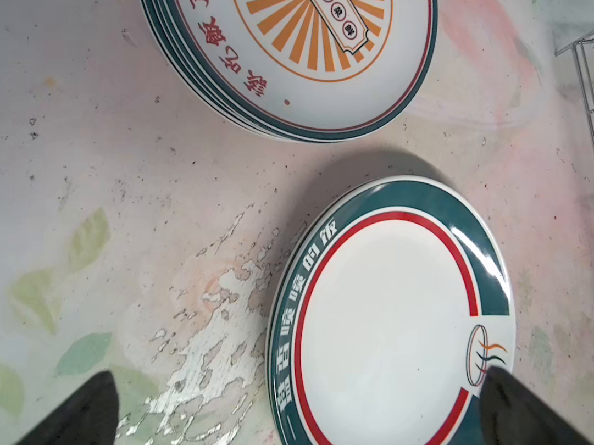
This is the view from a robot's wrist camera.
* **gap fingertips the green-rimmed plate at (387,326):** 20 centimetres
